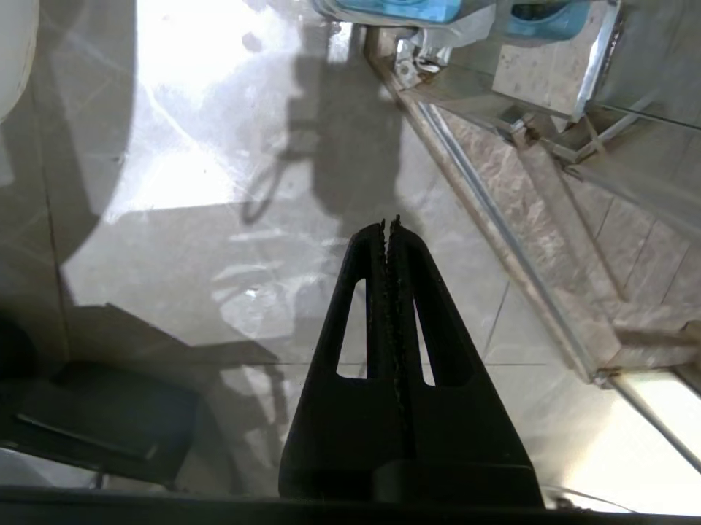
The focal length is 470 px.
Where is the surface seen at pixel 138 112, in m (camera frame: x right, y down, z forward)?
(-0.228, -0.161, 0.499)

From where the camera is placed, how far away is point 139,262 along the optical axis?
578mm

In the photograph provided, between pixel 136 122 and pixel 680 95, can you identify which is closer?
pixel 680 95

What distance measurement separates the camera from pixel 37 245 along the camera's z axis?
0.54 meters

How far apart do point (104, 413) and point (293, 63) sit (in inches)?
15.97

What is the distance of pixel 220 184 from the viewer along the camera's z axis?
0.55m

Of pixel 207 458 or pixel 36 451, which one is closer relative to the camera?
pixel 36 451

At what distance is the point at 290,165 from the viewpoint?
21.92 inches

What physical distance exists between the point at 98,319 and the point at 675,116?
62.7 cm

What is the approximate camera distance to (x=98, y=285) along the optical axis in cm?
58.1

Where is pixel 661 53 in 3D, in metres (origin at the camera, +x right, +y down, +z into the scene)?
(0.128, -0.086, 0.197)

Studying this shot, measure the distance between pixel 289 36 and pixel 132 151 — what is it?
0.21m

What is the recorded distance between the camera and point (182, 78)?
0.49 meters

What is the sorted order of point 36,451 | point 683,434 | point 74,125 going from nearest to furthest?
point 36,451 < point 74,125 < point 683,434

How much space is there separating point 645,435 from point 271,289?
2.564 ft

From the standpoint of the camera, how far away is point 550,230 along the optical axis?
621 mm

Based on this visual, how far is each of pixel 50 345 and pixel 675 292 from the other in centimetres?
90.5

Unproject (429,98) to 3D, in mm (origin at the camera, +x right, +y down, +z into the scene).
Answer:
(71, -148, 430)

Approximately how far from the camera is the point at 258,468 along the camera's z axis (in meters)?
0.78

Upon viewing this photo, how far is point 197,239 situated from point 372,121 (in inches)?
10.04

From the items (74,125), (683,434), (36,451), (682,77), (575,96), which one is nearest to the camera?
(682,77)

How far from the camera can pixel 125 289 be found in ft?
1.94

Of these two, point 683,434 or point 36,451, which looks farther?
point 683,434
